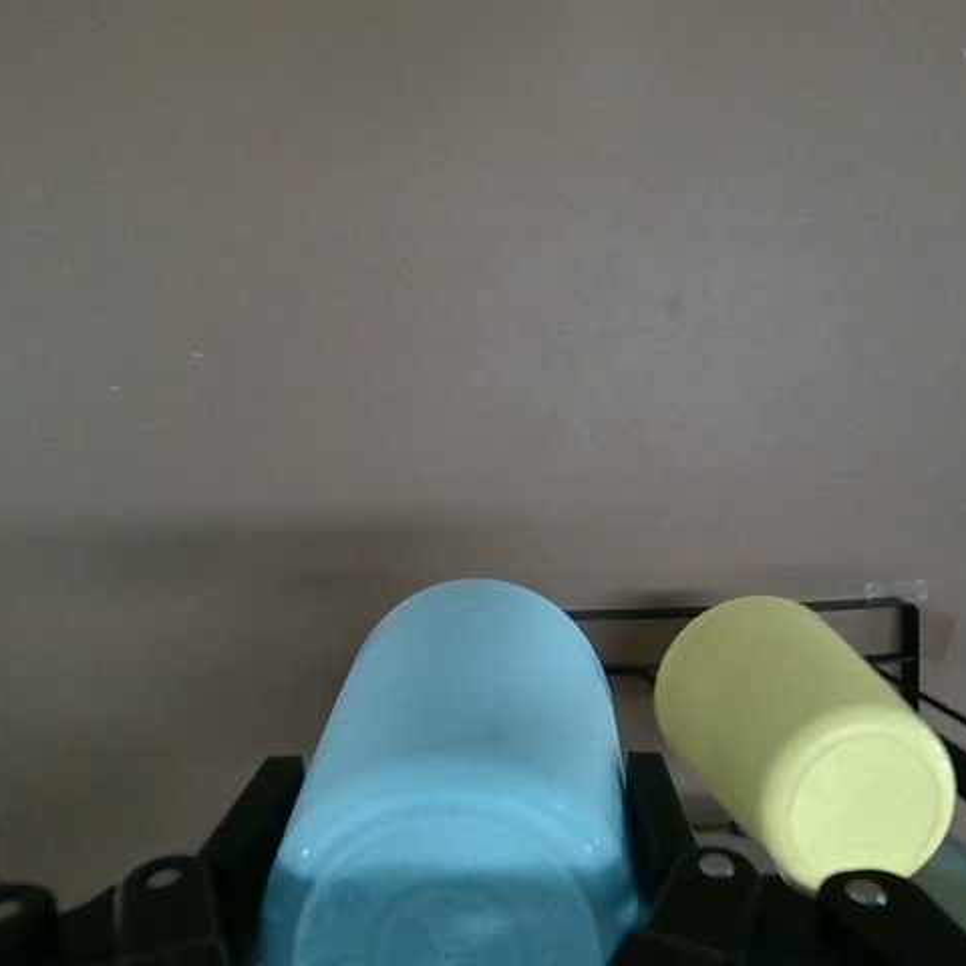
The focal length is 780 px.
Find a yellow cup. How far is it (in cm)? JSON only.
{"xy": [799, 737], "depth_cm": 21.0}
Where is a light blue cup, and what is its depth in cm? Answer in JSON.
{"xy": [459, 775], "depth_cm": 11.9}
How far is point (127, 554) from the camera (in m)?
0.358
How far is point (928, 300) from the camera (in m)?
0.367
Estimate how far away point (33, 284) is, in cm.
34.6
